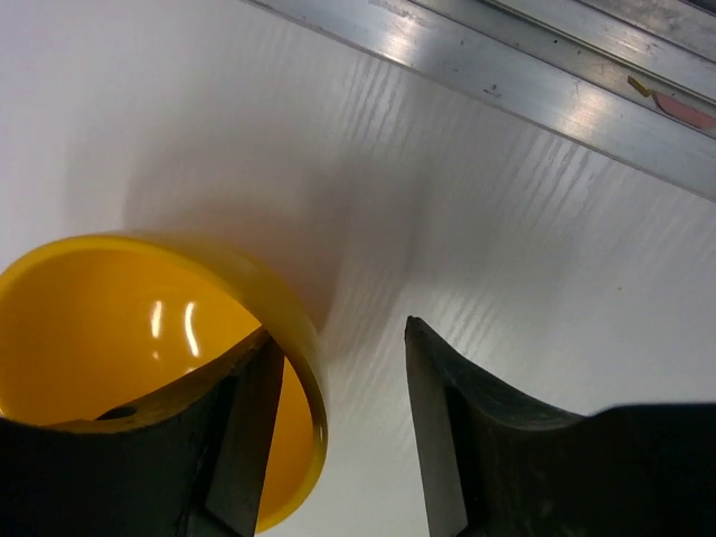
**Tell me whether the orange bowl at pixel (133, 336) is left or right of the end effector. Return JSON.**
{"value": "left"}

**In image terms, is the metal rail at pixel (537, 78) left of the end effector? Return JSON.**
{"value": false}

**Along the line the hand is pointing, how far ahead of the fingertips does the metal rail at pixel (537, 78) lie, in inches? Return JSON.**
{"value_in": 2.3}

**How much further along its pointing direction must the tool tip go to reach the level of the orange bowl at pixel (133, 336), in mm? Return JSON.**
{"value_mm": 10}

